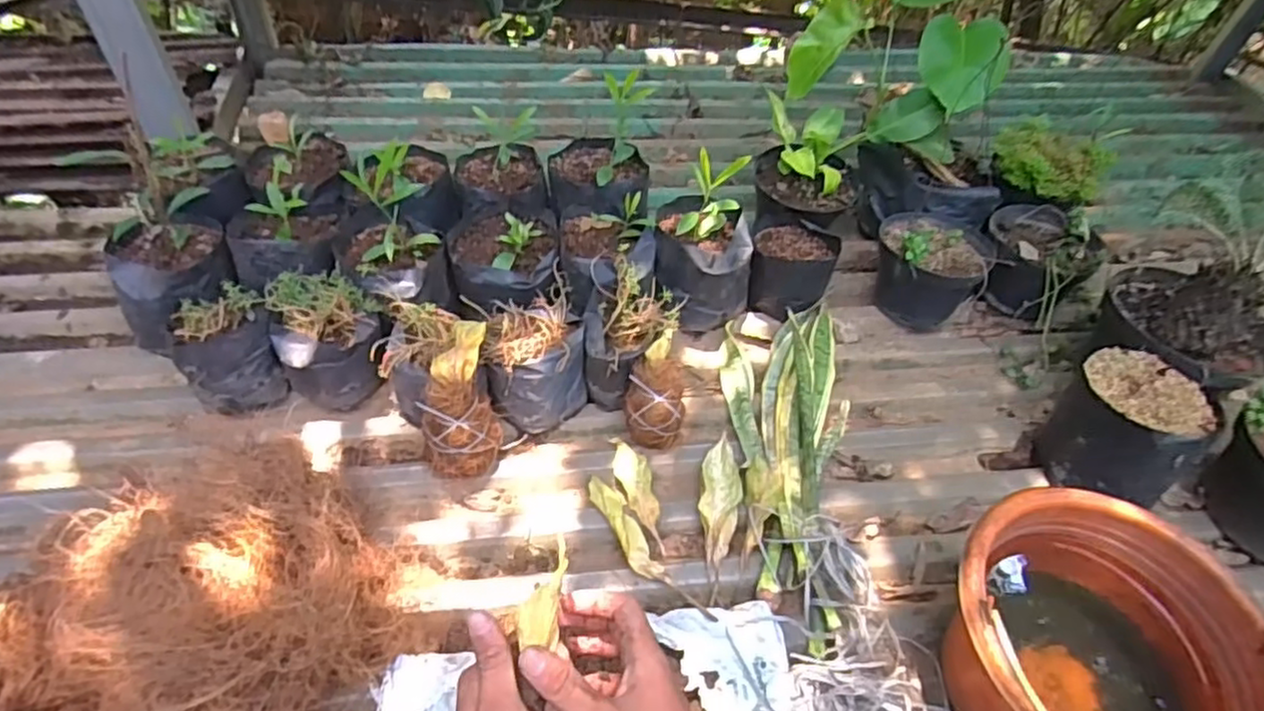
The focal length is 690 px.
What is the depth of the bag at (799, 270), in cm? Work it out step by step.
Opposite edges: (782, 217), (782, 322)
Physical span ~ 16.6 cm
Span in the image = 322 - 217 = 105 px
Depth = focal length * physical span / span in the image = 690 * 16.6 / 105 = 109.1 cm
